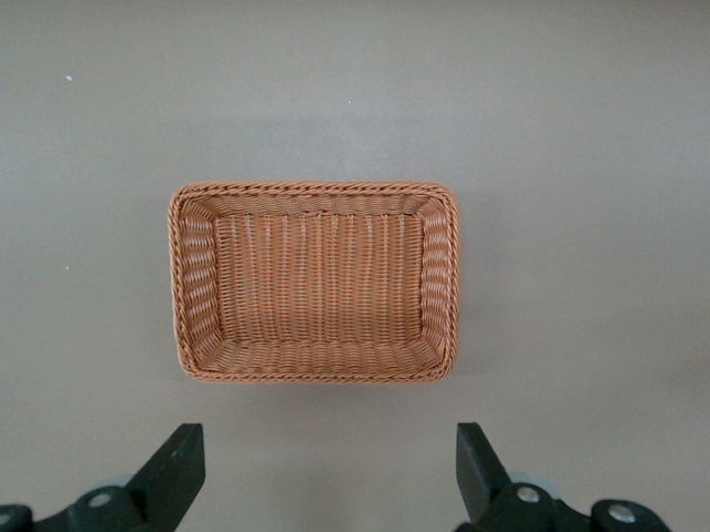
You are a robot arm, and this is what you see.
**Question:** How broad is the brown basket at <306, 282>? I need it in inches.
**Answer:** 9.5 in wide.

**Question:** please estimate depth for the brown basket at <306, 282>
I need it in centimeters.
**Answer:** 57.5 cm from the camera.

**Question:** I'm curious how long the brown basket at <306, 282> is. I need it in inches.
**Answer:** around 13.5 in

